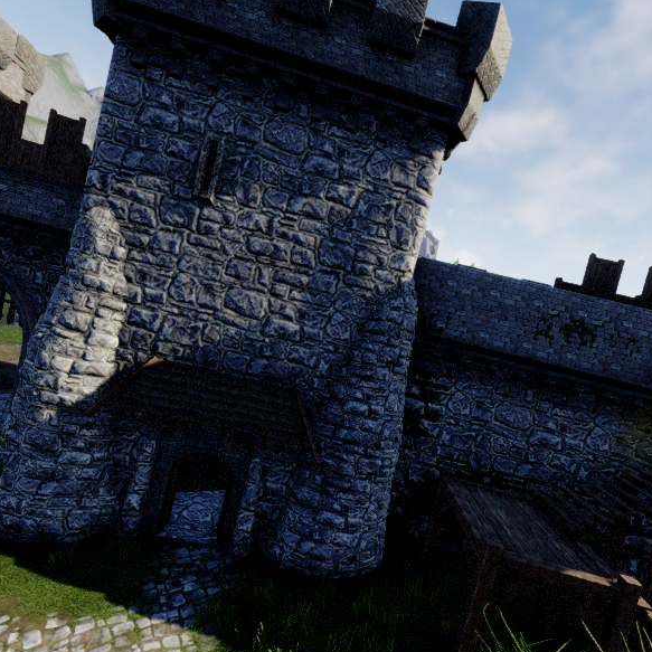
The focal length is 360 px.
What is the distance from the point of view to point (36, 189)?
1275 cm

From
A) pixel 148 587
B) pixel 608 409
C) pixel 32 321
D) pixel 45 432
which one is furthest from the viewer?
pixel 32 321

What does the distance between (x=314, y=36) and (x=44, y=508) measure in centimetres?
1474

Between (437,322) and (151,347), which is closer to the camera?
(151,347)

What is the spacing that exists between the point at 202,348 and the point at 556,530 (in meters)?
11.2

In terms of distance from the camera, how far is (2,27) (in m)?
16.6

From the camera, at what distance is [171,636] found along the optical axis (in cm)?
773

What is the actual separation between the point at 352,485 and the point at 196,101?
38.9 ft

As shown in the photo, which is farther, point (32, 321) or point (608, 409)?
point (32, 321)

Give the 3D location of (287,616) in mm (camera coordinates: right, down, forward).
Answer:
(-897, 6906, 8317)

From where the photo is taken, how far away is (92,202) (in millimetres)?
10264

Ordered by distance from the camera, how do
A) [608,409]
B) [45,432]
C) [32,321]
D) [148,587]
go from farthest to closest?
1. [32,321]
2. [608,409]
3. [45,432]
4. [148,587]

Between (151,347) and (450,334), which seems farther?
(450,334)

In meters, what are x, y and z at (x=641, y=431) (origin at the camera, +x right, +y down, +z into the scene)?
(11.16, 3.72, 12.32)

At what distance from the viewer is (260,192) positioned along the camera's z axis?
1059 centimetres

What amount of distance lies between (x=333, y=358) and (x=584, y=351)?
8657mm

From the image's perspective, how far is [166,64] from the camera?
10.3m

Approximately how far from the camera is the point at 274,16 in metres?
9.95

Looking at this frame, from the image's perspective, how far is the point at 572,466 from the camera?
1254cm

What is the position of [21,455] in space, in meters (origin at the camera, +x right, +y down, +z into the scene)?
(-8.15, 3.49, 9.68)

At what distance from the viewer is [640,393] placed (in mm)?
11991

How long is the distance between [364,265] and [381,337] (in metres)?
2.24

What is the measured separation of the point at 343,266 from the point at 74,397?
8.40 m
